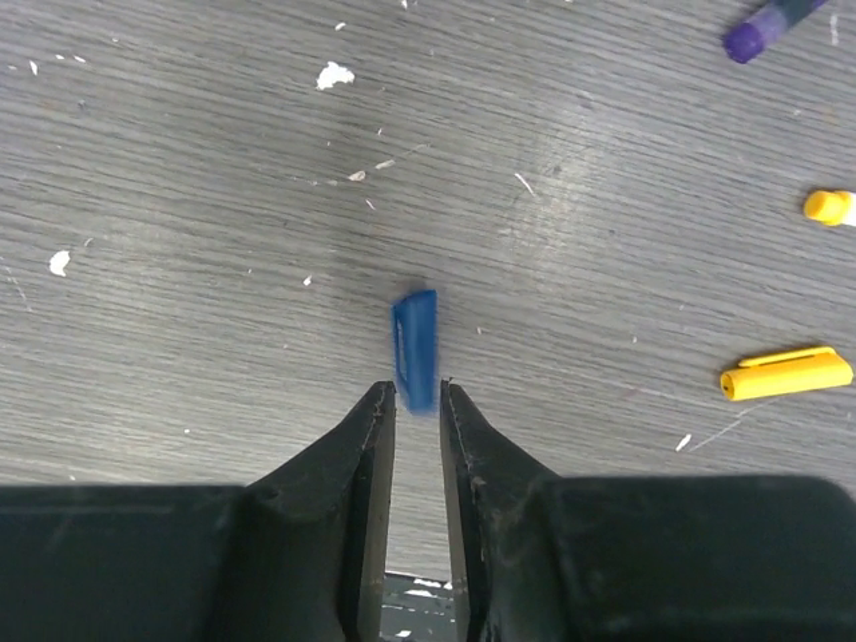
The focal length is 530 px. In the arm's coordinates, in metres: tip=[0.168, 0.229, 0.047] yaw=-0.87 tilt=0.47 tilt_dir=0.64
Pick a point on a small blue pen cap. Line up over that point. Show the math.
Small blue pen cap: at (415, 313)
Where the gripper would land: (412, 345)
Gap right in the image: about 0.001 m
Gap up in the image: about 0.012 m
Image right, in the arm's axes = (cos(yaw), sin(yaw)) = (cos(-0.87), sin(-0.87)) = (0.645, -0.764)
Image up, in the arm's axes = (-sin(yaw), cos(yaw)) = (0.764, 0.645)
Move = gap right * image right + gap up * image up = 0.001 * (0.645, -0.764) + 0.012 * (0.764, 0.645) = (0.010, 0.007) m
New position = tip + move = (0.168, 0.229) + (0.010, 0.007) = (0.178, 0.236) m
Distance to move = sqrt(0.010^2 + 0.007^2) = 0.012 m
Already lined up (within 0.02 m)? 0.012 < 0.02, so yes
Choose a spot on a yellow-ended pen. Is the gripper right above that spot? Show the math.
Yellow-ended pen: at (812, 368)
Where the gripper would land: (412, 345)
Gap right in the image: about 0.142 m
Gap up in the image: about -0.011 m
Image right, in the arm's axes = (cos(yaw), sin(yaw)) = (cos(-0.87), sin(-0.87)) = (0.645, -0.764)
Image up, in the arm's axes = (-sin(yaw), cos(yaw)) = (0.764, 0.645)
Move = gap right * image right + gap up * image up = 0.142 * (0.645, -0.764) + (-0.011) * (0.764, 0.645) = (0.083, -0.116) m
New position = tip + move = (0.168, 0.229) + (0.083, -0.116) = (0.251, 0.113) m
Distance to move = sqrt(0.083^2 + (-0.116)^2) = 0.143 m
Lined up (within 0.02 m)? 0.143 >= 0.02, so no
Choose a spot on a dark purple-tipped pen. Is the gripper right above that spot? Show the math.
Dark purple-tipped pen: at (771, 23)
Where the gripper would land: (412, 345)
Gap right in the image: about 0.098 m
Gap up in the image: about 0.096 m
Image right, in the arm's axes = (cos(yaw), sin(yaw)) = (cos(-0.87), sin(-0.87)) = (0.645, -0.764)
Image up, in the arm's axes = (-sin(yaw), cos(yaw)) = (0.764, 0.645)
Move = gap right * image right + gap up * image up = 0.098 * (0.645, -0.764) + 0.096 * (0.764, 0.645) = (0.137, -0.013) m
New position = tip + move = (0.168, 0.229) + (0.137, -0.013) = (0.305, 0.216) m
Distance to move = sqrt(0.137^2 + (-0.013)^2) = 0.138 m
Lined up (within 0.02 m)? 0.138 >= 0.02, so no
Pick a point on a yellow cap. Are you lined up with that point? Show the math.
Yellow cap: at (827, 207)
Where the gripper would land: (412, 345)
Gap right in the image: about 0.129 m
Gap up in the image: about 0.046 m
Image right, in the arm's axes = (cos(yaw), sin(yaw)) = (cos(-0.87), sin(-0.87)) = (0.645, -0.764)
Image up, in the arm's axes = (-sin(yaw), cos(yaw)) = (0.764, 0.645)
Move = gap right * image right + gap up * image up = 0.129 * (0.645, -0.764) + 0.046 * (0.764, 0.645) = (0.118, -0.069) m
New position = tip + move = (0.168, 0.229) + (0.118, -0.069) = (0.286, 0.160) m
Distance to move = sqrt(0.118^2 + (-0.069)^2) = 0.137 m
Lined up (within 0.02 m)? 0.137 >= 0.02, so no
